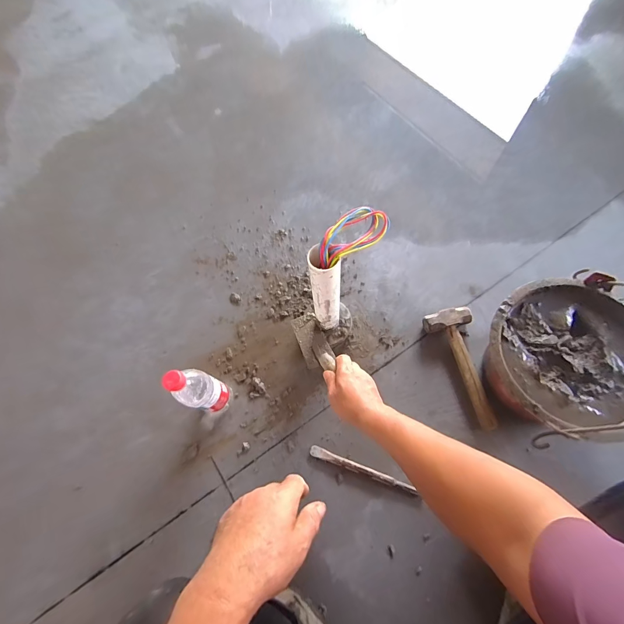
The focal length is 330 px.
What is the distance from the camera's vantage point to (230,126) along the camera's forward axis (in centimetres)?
103.8

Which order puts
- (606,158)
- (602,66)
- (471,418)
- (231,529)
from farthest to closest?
(602,66) > (606,158) > (471,418) > (231,529)

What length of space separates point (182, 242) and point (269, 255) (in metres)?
0.243

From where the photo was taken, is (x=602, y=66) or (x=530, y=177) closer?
(x=530, y=177)

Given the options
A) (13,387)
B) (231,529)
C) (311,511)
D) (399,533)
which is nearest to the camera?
(231,529)

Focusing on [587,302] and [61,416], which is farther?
[61,416]

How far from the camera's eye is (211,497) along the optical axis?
64.9 cm

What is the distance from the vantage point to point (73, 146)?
1022 mm

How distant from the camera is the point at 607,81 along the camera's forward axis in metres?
1.022

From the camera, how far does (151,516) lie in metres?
0.640

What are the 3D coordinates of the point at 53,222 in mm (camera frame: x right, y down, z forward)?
(-713, -247, 909)

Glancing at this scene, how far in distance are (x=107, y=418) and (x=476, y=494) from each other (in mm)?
713

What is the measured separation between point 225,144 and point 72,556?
1060mm

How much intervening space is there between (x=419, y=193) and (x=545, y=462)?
0.686 metres

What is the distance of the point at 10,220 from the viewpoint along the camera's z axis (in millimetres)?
940

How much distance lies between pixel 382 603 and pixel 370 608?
0.078 feet

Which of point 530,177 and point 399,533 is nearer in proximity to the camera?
point 399,533

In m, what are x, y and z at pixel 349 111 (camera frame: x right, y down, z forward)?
(0.119, -0.633, 1.042)

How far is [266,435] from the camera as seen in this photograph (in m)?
0.688

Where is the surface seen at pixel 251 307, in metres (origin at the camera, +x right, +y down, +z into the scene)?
(-0.147, -0.011, 0.800)

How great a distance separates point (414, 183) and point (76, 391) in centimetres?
99.0

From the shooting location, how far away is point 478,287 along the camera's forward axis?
78.5cm

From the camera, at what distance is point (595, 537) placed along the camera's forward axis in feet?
0.853
